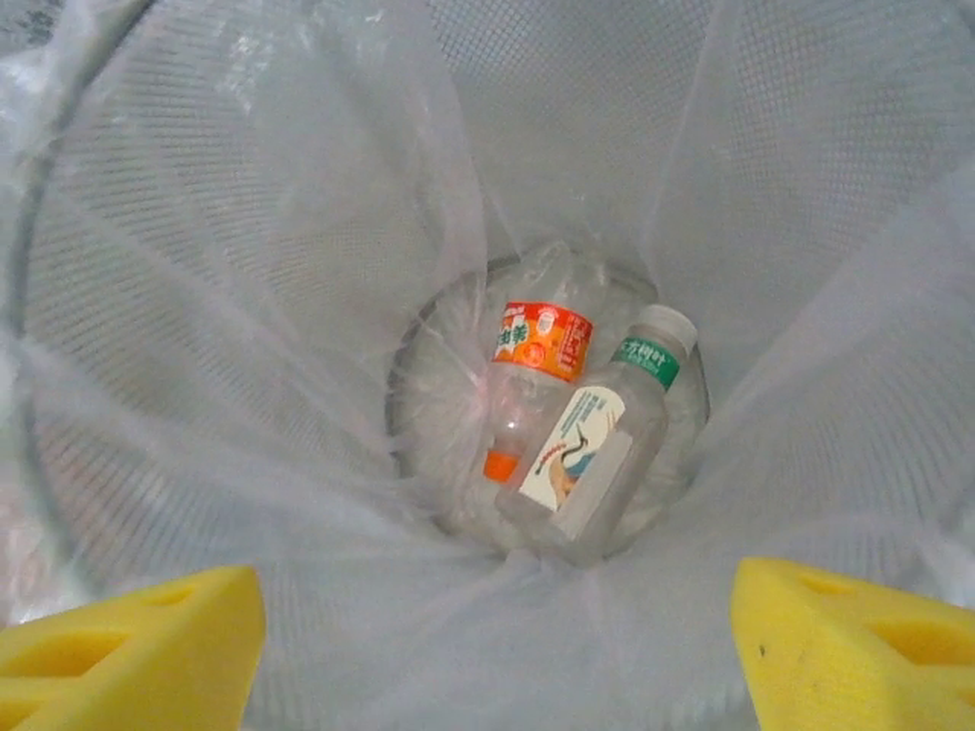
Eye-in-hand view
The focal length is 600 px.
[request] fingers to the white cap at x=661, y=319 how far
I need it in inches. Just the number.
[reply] 12.4
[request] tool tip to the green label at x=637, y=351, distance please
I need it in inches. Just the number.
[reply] 11.7
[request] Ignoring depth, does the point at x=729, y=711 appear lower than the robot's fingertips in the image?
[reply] yes
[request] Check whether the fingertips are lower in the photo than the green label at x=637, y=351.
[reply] yes
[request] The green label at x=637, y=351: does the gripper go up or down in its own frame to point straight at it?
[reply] down
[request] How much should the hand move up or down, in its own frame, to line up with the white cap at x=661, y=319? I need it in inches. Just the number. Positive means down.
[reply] 2.5
